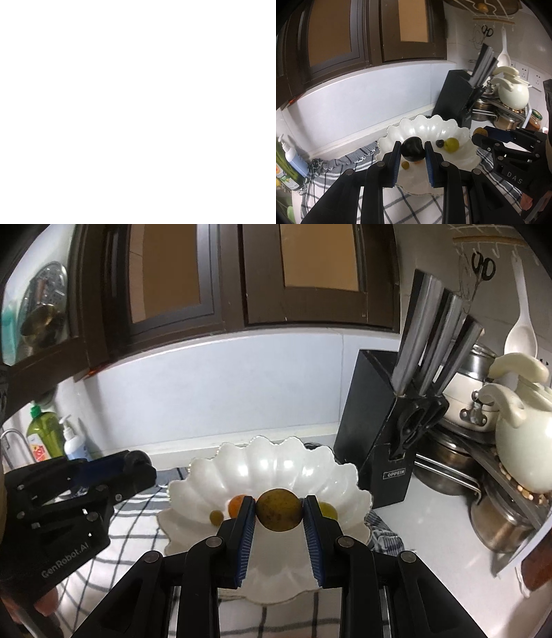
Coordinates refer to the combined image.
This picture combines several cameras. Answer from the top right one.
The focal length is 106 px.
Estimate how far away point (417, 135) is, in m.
0.375
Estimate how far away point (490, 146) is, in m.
0.106
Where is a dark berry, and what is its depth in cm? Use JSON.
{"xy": [439, 143], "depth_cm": 32.3}
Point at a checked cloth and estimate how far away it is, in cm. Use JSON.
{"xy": [414, 206], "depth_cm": 18.4}
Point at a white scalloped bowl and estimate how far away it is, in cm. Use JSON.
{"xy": [428, 128], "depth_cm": 38.0}
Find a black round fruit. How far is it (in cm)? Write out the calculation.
Position in the image: (413, 151)
Opposite edges: (408, 138), (416, 162)
Size in pixels = √((416 − 408)² + (162 − 138)²) = 25 px
Actual size ≈ 2.8 cm
Distance = focal length × actual size / size in pixels = 106 × 2.8 / 25 = 11.9 cm
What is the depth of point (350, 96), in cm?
27.6
